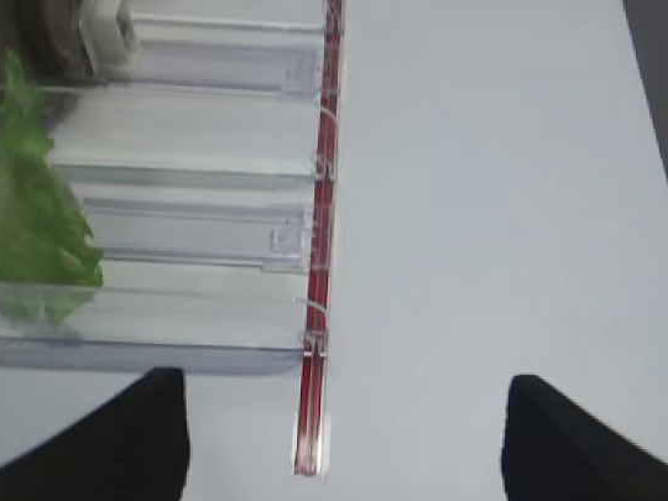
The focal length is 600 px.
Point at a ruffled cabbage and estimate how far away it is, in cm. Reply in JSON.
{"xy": [30, 210], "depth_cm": 24.2}
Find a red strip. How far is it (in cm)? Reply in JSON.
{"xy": [318, 372], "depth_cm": 29.3}
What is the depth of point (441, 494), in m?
0.270
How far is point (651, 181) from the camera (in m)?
0.362
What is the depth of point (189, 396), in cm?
28.4
